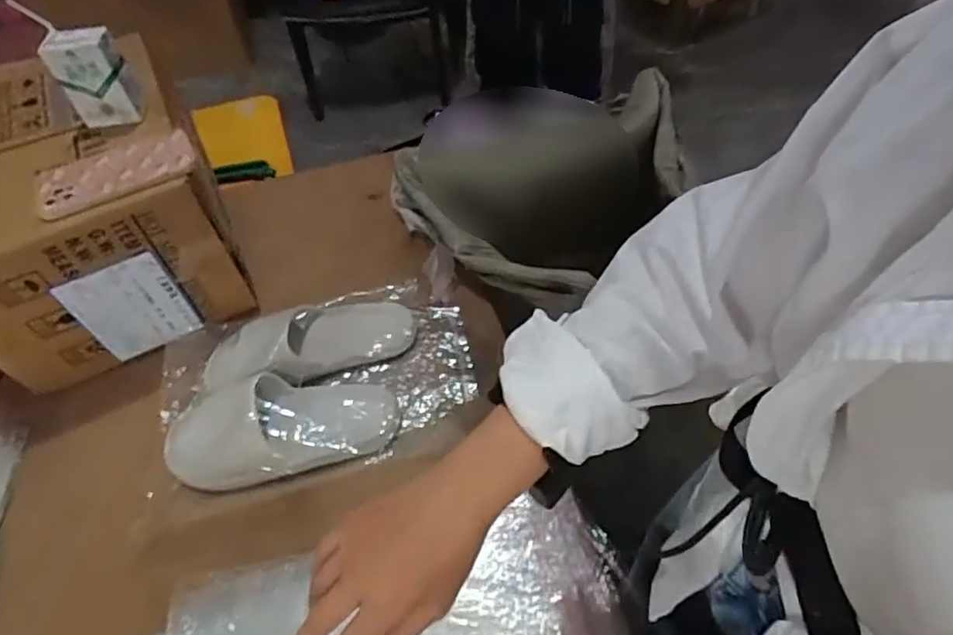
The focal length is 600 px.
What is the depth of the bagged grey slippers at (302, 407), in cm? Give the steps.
Edge pixels: (161, 422), (470, 356)
Actual size ≈ 39.0 cm
Size in pixels = √((470 − 161)² + (422 − 356)²) = 316 px
Depth = focal length × actual size / size in pixels = 600 × 39.0 / 316 = 74.1 cm
